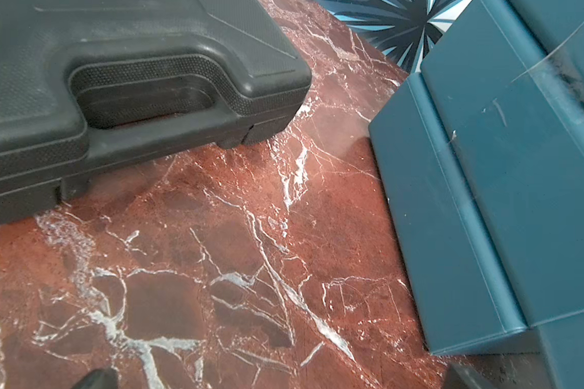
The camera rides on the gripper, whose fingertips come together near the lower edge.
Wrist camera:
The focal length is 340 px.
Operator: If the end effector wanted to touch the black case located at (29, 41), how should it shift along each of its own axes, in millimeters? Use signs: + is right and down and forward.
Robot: -121, -72, 115
